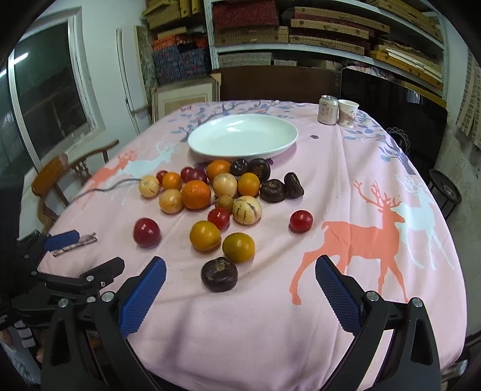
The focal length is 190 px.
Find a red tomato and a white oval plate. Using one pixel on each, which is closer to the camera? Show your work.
Red tomato: at (301, 220), depth ≈ 23.2 cm
White oval plate: at (264, 136), depth ≈ 44.1 cm
Depths: 23.2 < 44.1
Answer: red tomato
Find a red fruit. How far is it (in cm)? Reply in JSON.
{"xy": [146, 228], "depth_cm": 22.6}
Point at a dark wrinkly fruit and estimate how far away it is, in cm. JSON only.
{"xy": [218, 273], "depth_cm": 18.8}
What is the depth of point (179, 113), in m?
0.692
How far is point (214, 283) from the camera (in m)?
0.182
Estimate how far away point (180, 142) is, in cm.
47.6
